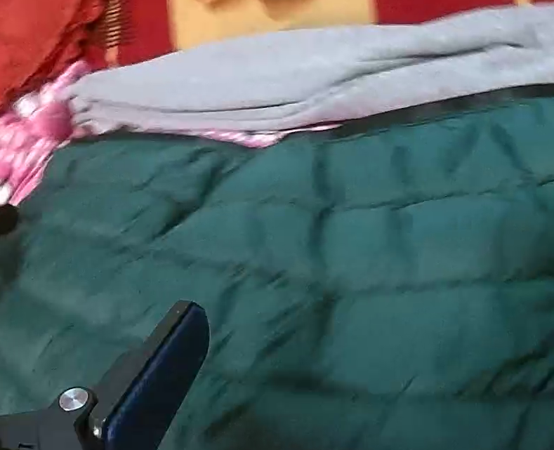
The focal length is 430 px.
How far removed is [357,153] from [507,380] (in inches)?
4.95

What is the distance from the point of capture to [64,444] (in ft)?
0.214

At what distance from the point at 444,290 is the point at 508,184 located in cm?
5.2

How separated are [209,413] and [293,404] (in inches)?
1.25

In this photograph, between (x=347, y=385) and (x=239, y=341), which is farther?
(x=239, y=341)

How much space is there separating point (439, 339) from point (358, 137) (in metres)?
0.117

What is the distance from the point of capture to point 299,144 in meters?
0.227

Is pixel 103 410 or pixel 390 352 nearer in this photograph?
pixel 103 410

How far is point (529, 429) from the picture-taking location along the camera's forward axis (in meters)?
0.100

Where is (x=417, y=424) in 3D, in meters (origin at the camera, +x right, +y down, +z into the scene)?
(0.039, 0.061, 0.116)

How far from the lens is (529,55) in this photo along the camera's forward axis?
0.872 ft

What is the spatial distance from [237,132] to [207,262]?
0.248 metres

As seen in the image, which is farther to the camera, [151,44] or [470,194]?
[151,44]

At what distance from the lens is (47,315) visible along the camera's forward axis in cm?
20.7

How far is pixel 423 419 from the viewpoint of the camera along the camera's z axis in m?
0.116

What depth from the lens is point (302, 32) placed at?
0.406m

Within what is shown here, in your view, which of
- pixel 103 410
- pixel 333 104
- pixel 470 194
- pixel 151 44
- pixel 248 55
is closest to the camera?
pixel 103 410

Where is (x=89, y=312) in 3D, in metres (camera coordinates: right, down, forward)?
(-0.093, 0.043, 0.195)

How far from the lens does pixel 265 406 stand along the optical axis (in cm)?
13.8

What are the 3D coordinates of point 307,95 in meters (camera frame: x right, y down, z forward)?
(0.024, -0.110, 0.361)

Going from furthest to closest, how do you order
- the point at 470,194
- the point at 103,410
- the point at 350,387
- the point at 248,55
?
1. the point at 248,55
2. the point at 470,194
3. the point at 350,387
4. the point at 103,410

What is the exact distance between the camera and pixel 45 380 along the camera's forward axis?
0.182m

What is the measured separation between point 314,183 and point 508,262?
0.313ft
